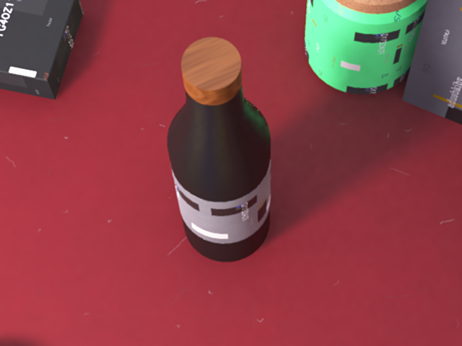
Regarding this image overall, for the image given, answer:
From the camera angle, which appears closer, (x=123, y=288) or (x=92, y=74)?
(x=123, y=288)

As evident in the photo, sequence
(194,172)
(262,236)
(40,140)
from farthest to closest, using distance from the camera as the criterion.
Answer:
(40,140) → (262,236) → (194,172)

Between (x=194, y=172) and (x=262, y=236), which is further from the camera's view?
(x=262, y=236)

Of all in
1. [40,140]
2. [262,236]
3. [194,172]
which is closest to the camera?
[194,172]

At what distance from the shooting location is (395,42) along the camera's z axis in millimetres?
723

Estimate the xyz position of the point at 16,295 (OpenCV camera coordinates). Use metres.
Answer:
(-0.145, 0.083, 0.743)

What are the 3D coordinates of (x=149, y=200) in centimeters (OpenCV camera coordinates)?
(-5.7, 1.9, 76.6)

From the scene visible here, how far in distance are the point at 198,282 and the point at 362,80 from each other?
0.18m

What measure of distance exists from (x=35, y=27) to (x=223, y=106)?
0.27 meters

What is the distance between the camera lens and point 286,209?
761 mm

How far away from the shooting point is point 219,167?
1.992 feet

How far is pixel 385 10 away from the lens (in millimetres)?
685

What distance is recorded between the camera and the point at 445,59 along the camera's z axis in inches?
28.07

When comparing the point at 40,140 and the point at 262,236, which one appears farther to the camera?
the point at 40,140

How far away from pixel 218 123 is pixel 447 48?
199 mm

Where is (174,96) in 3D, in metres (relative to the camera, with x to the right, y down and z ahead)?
(-0.041, -0.055, 0.796)

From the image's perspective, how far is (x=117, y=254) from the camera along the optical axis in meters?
0.75

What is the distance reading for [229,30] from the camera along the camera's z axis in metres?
0.82

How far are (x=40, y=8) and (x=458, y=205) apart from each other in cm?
32.9

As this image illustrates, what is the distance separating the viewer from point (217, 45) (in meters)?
0.55

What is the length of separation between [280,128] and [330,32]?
0.297ft

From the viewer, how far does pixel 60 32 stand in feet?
2.57

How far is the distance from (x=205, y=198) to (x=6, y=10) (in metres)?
0.25
